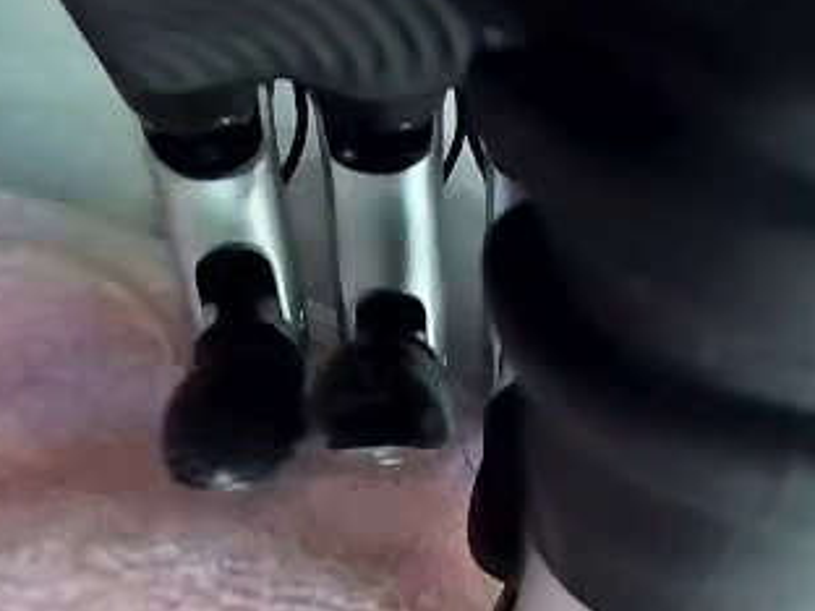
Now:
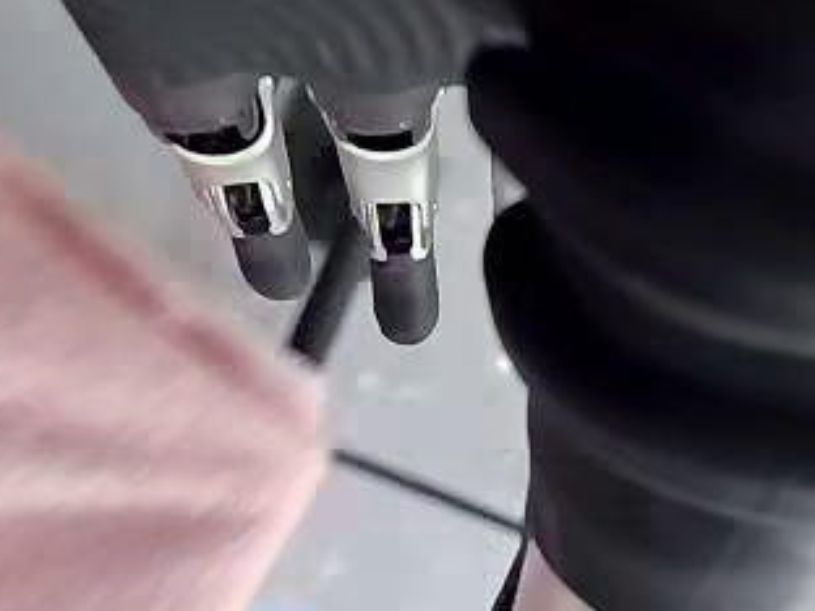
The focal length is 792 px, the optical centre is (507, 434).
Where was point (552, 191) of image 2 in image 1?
on the gripper
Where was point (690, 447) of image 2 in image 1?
on the gripper
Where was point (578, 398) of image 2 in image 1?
on the gripper
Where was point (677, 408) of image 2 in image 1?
on the gripper
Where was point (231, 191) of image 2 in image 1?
moved
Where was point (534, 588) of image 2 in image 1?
on the gripper
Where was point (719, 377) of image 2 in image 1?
on the gripper
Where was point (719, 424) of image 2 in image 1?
on the gripper
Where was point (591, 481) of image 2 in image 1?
on the gripper
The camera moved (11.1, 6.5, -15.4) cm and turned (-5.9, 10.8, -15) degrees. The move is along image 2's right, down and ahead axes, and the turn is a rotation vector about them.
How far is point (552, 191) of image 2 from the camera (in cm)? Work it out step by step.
Match in image 1: it moves with the camera, so can't triangulate
Estimated depth ≈ 6.1 cm
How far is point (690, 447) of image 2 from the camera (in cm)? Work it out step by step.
Match in image 1: it moves with the camera, so can't triangulate
Estimated depth ≈ 6.3 cm
